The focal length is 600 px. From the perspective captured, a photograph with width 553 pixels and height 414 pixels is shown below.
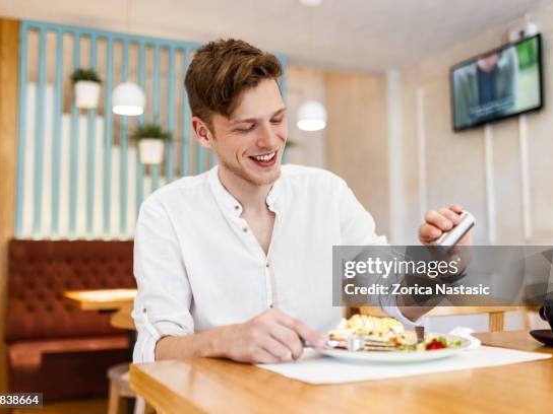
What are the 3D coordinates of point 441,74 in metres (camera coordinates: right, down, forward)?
(1.53, -1.23, 5.52)

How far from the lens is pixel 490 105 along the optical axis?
4824mm

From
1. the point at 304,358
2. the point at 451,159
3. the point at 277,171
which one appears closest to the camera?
the point at 304,358

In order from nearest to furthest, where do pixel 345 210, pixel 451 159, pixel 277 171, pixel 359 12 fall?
pixel 277 171 → pixel 345 210 → pixel 359 12 → pixel 451 159

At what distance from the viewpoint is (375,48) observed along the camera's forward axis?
5438 millimetres

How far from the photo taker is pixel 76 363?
400cm

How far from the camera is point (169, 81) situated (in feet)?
17.5

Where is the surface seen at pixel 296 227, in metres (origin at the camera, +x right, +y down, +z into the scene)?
(0.05, 0.06, 1.59)

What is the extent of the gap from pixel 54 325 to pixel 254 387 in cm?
393

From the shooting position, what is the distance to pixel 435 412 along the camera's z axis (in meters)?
0.64

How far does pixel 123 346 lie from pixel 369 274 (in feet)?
9.83

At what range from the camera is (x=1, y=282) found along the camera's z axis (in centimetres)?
464

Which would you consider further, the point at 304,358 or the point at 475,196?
the point at 475,196

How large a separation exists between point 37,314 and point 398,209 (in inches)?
140

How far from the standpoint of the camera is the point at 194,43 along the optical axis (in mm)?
5375

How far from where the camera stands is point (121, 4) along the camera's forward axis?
4449 mm

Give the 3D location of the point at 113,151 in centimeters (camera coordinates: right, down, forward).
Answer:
(-139, -47, 505)

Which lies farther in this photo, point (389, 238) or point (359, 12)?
point (389, 238)

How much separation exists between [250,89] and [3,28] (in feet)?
13.6

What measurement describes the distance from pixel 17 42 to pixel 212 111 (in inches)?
158

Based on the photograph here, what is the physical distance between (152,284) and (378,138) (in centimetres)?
523

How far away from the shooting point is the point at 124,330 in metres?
4.35

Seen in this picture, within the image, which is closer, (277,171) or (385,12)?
(277,171)
